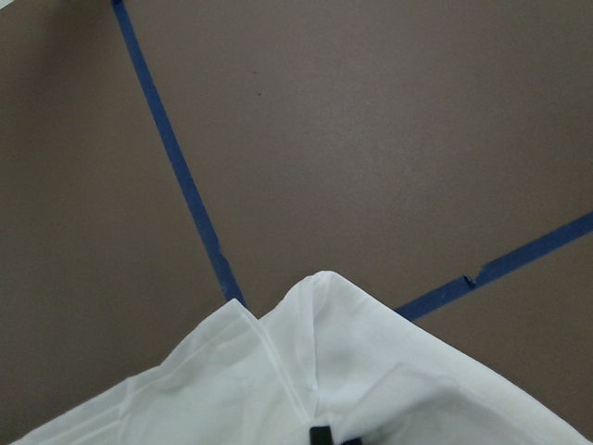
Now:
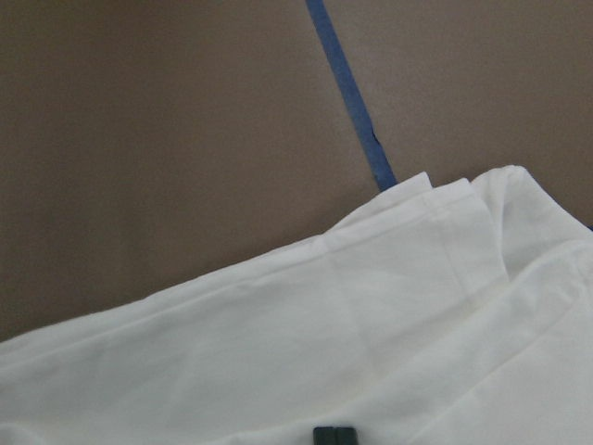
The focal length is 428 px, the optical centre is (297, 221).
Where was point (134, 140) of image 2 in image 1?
[29, 287]
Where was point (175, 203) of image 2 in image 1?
[62, 339]
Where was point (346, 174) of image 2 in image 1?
[200, 291]
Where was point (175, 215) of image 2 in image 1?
[62, 350]
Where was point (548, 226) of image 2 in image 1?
[363, 314]
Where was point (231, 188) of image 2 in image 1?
[106, 319]
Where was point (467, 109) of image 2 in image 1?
[296, 217]
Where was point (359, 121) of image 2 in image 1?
[209, 242]
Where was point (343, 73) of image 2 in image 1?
[195, 201]
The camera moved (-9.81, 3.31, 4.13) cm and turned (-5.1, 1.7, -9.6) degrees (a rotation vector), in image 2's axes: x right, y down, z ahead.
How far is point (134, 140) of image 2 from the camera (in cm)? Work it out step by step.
Match in image 1: (29, 287)
Lens distortion: small
Corrected for the turn = (29, 287) rotated by (5.1, -1.7, 9.6) degrees = (8, 202)
Parallax in x = 8 − 134 = -126 px
Pixels from centre = 8 − 297 = -289 px
Depth = (focal length × move right − pixels from centre × move ahead) / parallax = (428 × (-9.81) − (-289) × 4.13) / (-126) = (-4198.68 − (-1193.57)) / (-126) = -3005.11 / (-126) = 23.9 cm
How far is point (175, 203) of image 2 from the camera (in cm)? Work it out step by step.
Match in image 1: (62, 339)
Lens distortion: small
Corrected for the turn = (62, 339) rotated by (5.1, -1.7, 9.6) degrees = (36, 259)
Parallax in x = 36 − 175 = -139 px
Pixels from centre = 36 − 297 = -261 px
Depth = (focal length × move right − pixels from centre × move ahead) / parallax = (428 × (-9.81) − (-261) × 4.13) / (-139) = (-4198.68 − (-1077.93)) / (-139) = -3120.75 / (-139) = 22.5 cm
